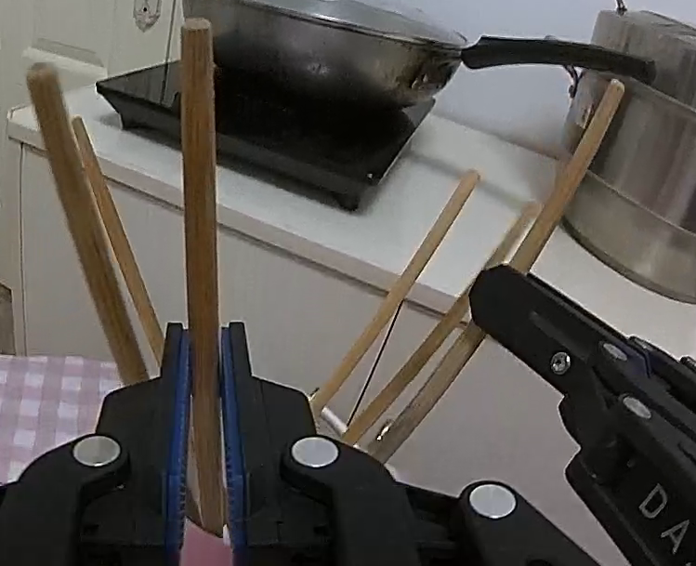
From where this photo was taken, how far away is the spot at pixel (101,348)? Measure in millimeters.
549 millimeters.
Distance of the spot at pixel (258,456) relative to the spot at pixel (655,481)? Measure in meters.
0.065 meters.
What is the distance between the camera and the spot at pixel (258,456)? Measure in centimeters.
8.4 centimeters.
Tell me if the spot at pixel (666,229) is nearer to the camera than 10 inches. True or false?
False.
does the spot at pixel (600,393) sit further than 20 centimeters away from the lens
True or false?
False.
